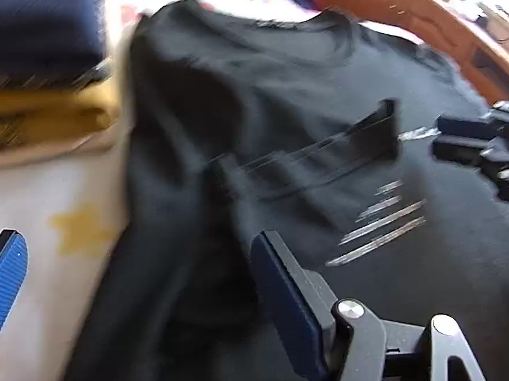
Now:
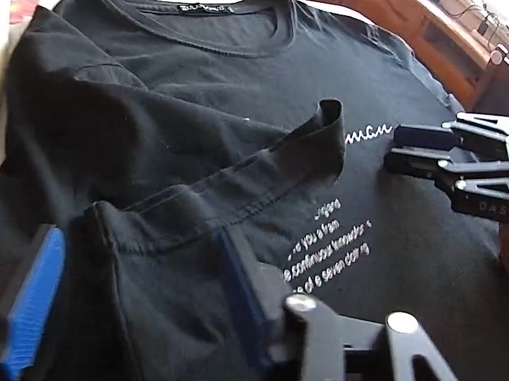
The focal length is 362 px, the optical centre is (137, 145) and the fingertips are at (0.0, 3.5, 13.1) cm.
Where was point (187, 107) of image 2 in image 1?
[276, 97]
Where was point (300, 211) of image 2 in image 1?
[367, 185]
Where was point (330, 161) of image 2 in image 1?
[391, 148]
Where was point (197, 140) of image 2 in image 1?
[287, 122]
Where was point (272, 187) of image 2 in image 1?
[347, 162]
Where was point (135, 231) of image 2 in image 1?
[247, 183]
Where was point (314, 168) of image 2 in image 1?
[380, 151]
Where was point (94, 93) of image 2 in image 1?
[209, 79]
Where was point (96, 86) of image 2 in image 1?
[210, 73]
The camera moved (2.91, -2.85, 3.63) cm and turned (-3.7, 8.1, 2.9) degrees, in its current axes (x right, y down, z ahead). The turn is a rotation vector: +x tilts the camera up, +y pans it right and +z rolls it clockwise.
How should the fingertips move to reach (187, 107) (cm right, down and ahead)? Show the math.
In image 1: (276, 97)
Lens distortion: too large to triangulate
Estimated depth: about 18.0 cm
Right of the camera = (x - centre x) * depth / focal length = (187 - 137) * 18.0 / 362 = 2.5 cm
Down from the camera = (y - centre y) * depth / focal length = (107 - 145) * 18.0 / 362 = -1.9 cm
Offset = (right, down, depth) - fingertips = (2.5, -1.9, 18.0) - (0.0, 3.5, 13.1) = (2.5, -5.4, 4.9) cm
Would the fingertips close on that exact spot? no
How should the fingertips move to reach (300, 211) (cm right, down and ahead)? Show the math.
In image 1: (367, 185)
Lens distortion: significant, but it mostly cancels in the depth
Corrected for the turn = (367, 185) rotated by (3.7, -8.1, -2.9) degrees = (301, 150)
Disparity in y = 150 - 211 = -61 px
Pixels from centre = 150 - 145 = 5 px
Depth = (focal length * move down - pixels from centre * move ahead) / disparity = (362 * (-2.85) - 5 * 3.63) / (-61) = (-1031.7 - 18.15) / (-61) = -1049.85 / (-61) = 17.2 cm
Right of the camera: about 8.4 cm
Down from the camera: about 3.4 cm
Offset = (right, down, depth) - fingertips = (8.4, 3.4, 17.2) - (0.0, 3.5, 13.1) = (8.4, -0.1, 4.1) cm
Would the fingertips close on that exact spot? no
